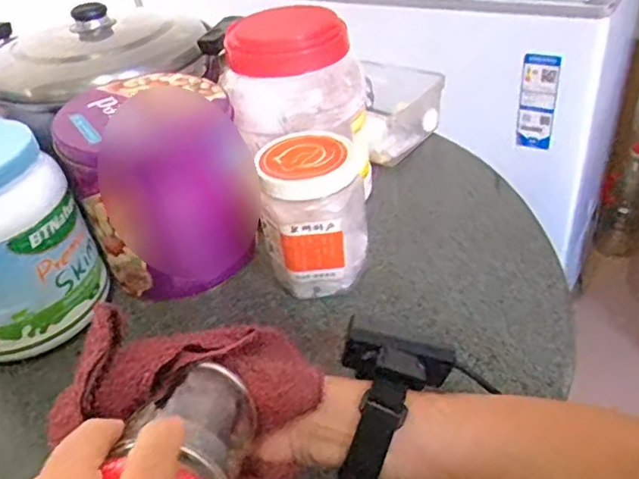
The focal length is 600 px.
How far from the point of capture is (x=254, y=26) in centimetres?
54.8

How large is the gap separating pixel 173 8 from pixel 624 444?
136.2cm

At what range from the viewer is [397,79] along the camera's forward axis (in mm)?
765

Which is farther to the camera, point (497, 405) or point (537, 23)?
point (537, 23)

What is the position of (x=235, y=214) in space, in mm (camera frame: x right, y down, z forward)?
(-79, -23, 564)

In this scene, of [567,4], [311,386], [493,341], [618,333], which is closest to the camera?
[311,386]

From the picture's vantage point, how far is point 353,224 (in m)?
0.53

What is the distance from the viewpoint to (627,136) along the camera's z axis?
5.113 feet

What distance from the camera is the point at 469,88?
3.791 feet

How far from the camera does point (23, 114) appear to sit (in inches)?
24.07

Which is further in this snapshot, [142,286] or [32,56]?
[32,56]

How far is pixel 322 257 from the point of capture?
1.669ft

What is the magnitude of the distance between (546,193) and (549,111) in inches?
11.87

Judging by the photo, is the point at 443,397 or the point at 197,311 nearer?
the point at 443,397

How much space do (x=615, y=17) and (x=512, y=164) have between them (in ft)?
1.28

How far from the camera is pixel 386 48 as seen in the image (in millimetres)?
1172

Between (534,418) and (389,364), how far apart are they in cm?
8.9

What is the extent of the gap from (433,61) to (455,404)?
89.6cm

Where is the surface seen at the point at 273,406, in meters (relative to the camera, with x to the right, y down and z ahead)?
(-0.026, 0.093, 0.330)

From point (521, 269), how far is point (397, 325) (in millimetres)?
129

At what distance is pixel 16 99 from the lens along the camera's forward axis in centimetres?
61.3

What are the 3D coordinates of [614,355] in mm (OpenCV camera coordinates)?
(688, 270, 1382)

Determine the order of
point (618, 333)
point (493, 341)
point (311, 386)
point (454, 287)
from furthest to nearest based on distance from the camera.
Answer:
point (618, 333) → point (454, 287) → point (493, 341) → point (311, 386)
